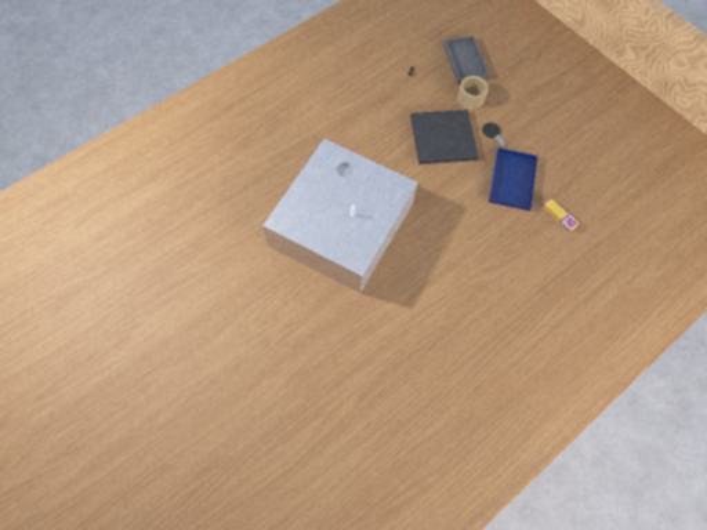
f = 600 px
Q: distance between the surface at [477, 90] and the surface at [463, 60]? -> 6.7cm
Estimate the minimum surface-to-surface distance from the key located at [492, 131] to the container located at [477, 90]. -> 3.2cm
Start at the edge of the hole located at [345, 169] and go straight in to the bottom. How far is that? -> 0.9cm
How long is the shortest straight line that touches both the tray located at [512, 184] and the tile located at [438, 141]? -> 2.5cm
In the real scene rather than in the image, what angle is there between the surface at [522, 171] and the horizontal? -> 0°
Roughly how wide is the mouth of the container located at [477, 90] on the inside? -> 3.4cm
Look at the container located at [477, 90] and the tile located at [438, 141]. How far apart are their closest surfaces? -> 0.9cm
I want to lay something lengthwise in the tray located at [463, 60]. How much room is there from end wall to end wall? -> 8.0cm
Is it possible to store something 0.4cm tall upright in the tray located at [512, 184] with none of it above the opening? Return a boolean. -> true
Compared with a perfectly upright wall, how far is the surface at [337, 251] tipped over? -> 90°
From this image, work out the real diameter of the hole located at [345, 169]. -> 2.4cm
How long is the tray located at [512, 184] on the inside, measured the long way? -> 8.9cm
